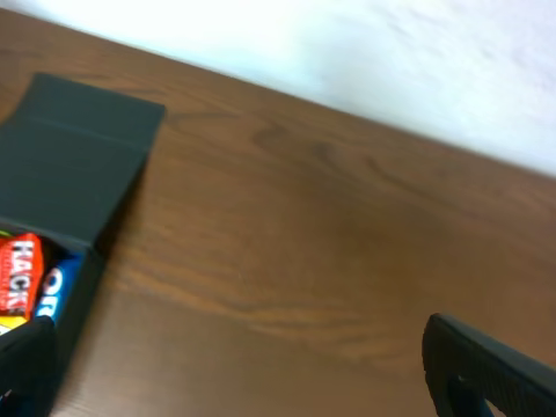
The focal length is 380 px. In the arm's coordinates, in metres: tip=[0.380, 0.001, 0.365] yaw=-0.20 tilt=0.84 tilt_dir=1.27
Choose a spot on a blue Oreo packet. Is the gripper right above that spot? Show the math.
Blue Oreo packet: pixel (61, 276)
Where the gripper would land: (201, 362)
Offset right in the image ≈ -0.157 m
Offset up in the image ≈ 0.086 m
Image right, in the arm's axes = (cos(yaw), sin(yaw)) = (cos(-0.20), sin(-0.20)) = (0.980, -0.199)
Image up, in the arm's axes = (-sin(yaw), cos(yaw)) = (0.199, 0.980)
Move = offset right × image right + offset up × image up = -0.157 × (0.980, -0.199) + 0.086 × (0.199, 0.980) = (-0.137, 0.116) m
New position = tip + move = (0.380, 0.001) + (-0.137, 0.116) = (0.243, 0.117) m
Length of the move = √((-0.137)² + 0.116²) = 0.180 m
Lined up (within 0.02 m)? 0.180 ≥ 0.02, so no
